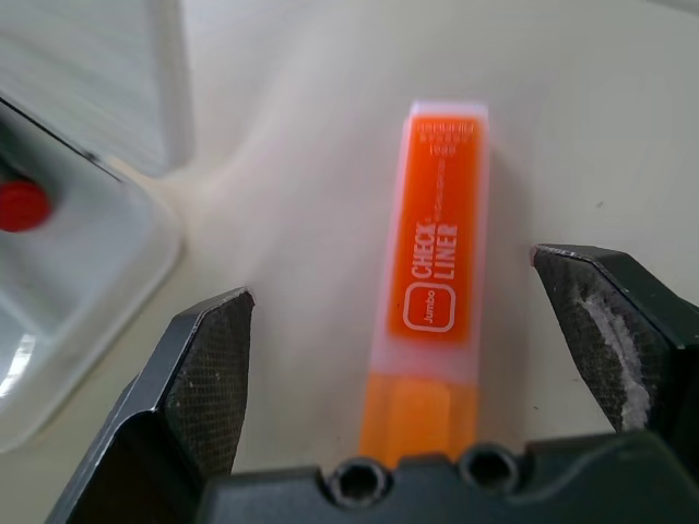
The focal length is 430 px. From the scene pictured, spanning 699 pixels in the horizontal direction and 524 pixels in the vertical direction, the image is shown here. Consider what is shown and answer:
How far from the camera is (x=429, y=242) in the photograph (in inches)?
4.15

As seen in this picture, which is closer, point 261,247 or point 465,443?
point 465,443

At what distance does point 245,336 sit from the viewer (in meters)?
0.094

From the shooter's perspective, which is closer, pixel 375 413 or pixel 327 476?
pixel 327 476

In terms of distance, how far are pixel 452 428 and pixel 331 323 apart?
4.0 centimetres

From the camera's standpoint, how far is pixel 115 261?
12.1 centimetres

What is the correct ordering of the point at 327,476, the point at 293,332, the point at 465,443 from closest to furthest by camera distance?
the point at 327,476
the point at 465,443
the point at 293,332

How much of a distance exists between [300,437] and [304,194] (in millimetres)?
68

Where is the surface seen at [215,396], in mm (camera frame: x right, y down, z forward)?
(-23, 24, 76)

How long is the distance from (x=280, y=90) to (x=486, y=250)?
0.289ft

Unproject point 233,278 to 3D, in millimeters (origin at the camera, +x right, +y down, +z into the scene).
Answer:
(-31, 5, 120)

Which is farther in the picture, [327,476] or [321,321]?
[321,321]

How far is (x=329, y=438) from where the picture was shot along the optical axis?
0.338ft

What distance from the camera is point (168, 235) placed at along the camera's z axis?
0.125 metres

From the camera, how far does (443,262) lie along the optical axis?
4.07 inches

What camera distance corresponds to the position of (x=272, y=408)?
10.5 cm

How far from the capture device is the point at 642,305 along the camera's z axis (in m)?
0.065

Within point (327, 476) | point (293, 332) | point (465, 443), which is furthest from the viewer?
point (293, 332)

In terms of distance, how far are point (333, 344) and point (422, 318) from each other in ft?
0.083

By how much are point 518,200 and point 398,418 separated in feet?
0.233

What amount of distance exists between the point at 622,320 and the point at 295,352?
0.072 metres

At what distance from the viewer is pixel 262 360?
11.0 centimetres

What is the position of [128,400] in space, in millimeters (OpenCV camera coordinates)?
(-31, 20, 62)
